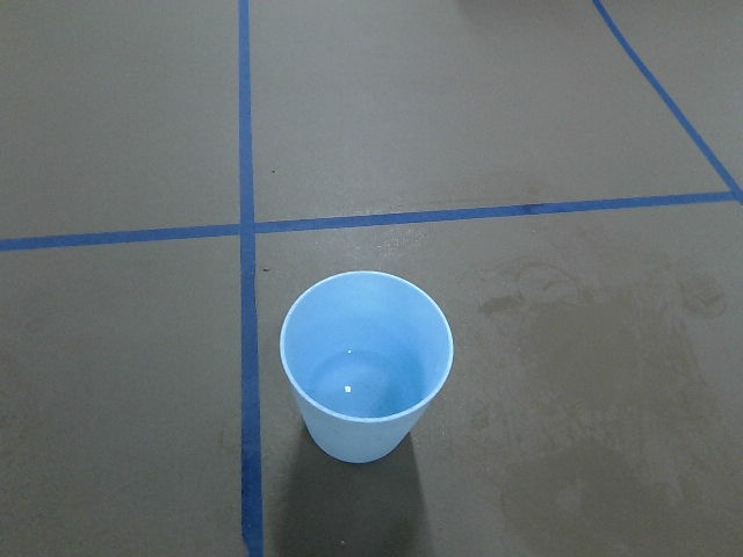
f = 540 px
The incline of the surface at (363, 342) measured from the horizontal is 81°.
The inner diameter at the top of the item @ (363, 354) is 7.4 cm.
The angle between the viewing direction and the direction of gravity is 36°.
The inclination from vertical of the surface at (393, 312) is 7°.
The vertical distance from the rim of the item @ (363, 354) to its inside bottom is 7.9 cm.
